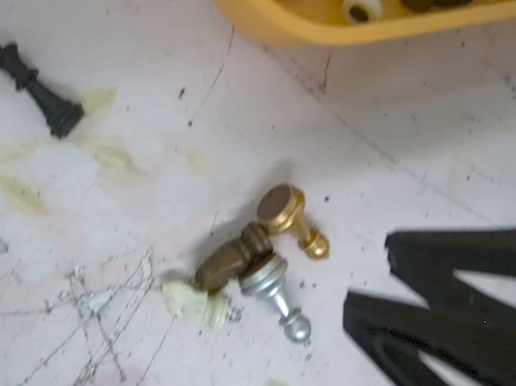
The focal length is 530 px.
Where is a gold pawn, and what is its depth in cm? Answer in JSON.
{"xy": [280, 208], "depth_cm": 23.8}
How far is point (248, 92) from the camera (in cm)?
25.4
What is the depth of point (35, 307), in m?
0.23
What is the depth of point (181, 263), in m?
0.25
